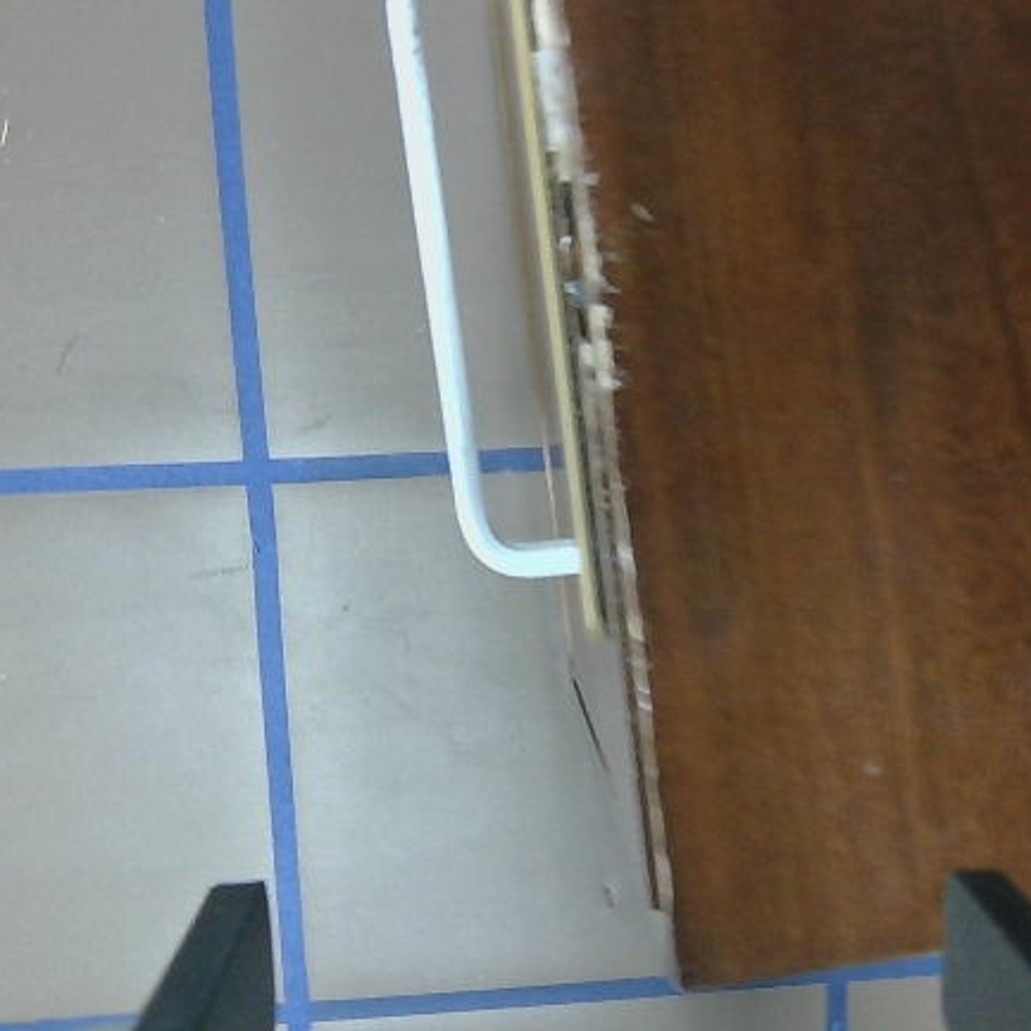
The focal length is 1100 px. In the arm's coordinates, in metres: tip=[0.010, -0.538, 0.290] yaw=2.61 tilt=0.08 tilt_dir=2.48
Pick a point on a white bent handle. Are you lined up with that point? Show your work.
White bent handle: pixel (551, 558)
Where the gripper would land: (495, 555)
Gap right in the picture ≈ 0.008 m
Gap up in the picture ≈ 0.027 m
Picture right, in the arm's axes = (cos(yaw), sin(yaw)) = (cos(2.61), sin(2.61)) = (-0.862, 0.507)
Picture up, in the arm's axes = (-sin(yaw), cos(yaw)) = (-0.507, -0.862)
Move = gap right * picture right + gap up * picture up = 0.008 * (-0.862, 0.507) + 0.027 * (-0.507, -0.862) = (-0.021, -0.019) m
Goal = tip + move = (0.010, -0.538) + (-0.021, -0.019) = (-0.011, -0.557) m
Length of the move = sqrt((-0.021)^2 + (-0.019)^2) = 0.028 m
Lined up (within 0.02 m)? 0.028 >= 0.02, so no
